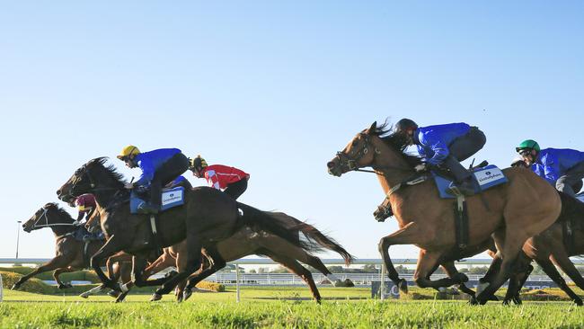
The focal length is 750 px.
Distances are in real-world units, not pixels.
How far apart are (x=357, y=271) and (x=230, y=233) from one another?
3218 centimetres

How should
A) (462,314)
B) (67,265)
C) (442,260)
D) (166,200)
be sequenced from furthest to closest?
1. (67,265)
2. (166,200)
3. (442,260)
4. (462,314)

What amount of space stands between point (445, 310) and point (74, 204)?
34.1 feet

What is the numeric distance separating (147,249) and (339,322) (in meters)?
5.26

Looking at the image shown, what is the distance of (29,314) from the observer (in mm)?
7109

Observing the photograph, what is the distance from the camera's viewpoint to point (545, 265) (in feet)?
34.0

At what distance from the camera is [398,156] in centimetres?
945

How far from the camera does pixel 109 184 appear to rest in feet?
37.9

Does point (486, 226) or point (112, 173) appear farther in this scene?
point (112, 173)

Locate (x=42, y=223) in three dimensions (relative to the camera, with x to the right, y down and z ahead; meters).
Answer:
(-5.32, 1.26, 15.99)

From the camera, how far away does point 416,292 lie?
59.2 feet

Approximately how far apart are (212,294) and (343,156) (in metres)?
9.13

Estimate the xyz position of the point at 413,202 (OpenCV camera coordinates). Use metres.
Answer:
(1.44, 0.45, 8.84)

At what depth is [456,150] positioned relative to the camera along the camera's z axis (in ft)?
30.8

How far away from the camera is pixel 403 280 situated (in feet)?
26.8

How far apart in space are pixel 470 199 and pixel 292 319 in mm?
3345

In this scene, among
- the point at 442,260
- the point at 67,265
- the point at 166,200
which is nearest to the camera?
the point at 442,260

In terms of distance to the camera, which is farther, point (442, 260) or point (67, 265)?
point (67, 265)

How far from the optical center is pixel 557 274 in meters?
10.5

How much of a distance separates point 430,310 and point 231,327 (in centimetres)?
200

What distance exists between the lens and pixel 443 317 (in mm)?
6648

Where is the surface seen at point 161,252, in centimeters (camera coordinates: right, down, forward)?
(-194, 130, 1113)

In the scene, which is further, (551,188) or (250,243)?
(250,243)
